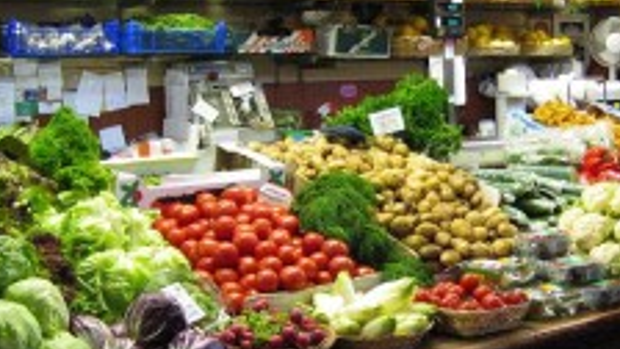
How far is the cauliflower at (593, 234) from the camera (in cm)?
423.8
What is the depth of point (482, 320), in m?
3.453
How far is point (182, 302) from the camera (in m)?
2.996
